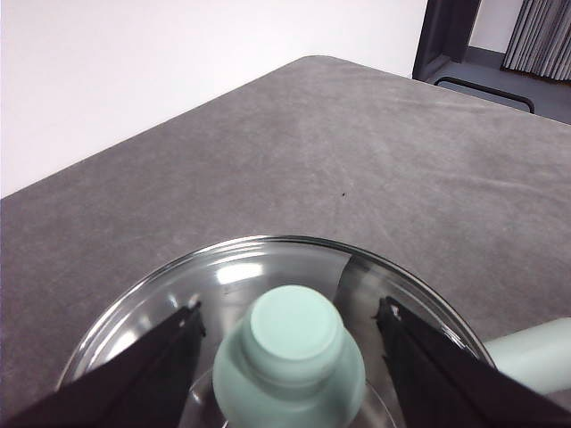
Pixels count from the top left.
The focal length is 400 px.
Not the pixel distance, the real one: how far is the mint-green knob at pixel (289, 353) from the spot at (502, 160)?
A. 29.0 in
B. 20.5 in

B

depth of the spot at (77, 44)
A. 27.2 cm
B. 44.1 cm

B

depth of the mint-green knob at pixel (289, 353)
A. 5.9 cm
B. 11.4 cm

B

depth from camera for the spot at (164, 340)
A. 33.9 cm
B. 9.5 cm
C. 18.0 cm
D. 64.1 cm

B

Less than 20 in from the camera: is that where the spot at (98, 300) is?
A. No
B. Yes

B

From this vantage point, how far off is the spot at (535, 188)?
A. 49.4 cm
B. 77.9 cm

A

